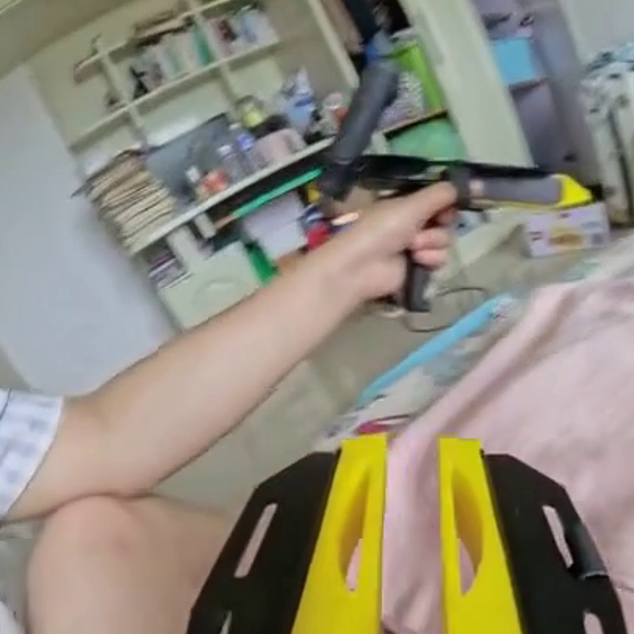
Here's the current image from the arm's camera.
At what distance from the camera does the point at [124, 306] appear? Answer: 214cm.
Depth to the point at [295, 407], please. Answer: 174cm.
Who is nearer to the camera, the point at [223, 176] or the point at [507, 487]? Answer: The point at [507, 487].
Is it the point at [490, 594] or the point at [409, 465] that's farther from the camera? Answer: The point at [409, 465].
Depth estimate for the point at [487, 126], please. Answer: 204cm.
